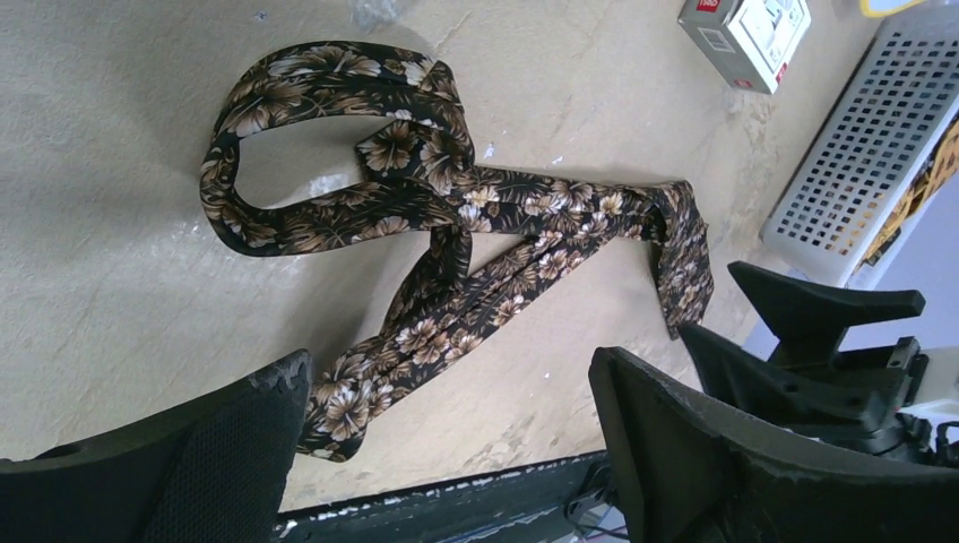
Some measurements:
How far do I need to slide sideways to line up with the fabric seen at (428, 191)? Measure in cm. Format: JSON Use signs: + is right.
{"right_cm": -1.5}

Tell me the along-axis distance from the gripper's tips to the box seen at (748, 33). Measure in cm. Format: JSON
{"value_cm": 21.9}

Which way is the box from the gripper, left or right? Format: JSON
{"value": "right"}

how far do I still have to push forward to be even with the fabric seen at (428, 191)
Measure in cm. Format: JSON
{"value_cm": 7.4}

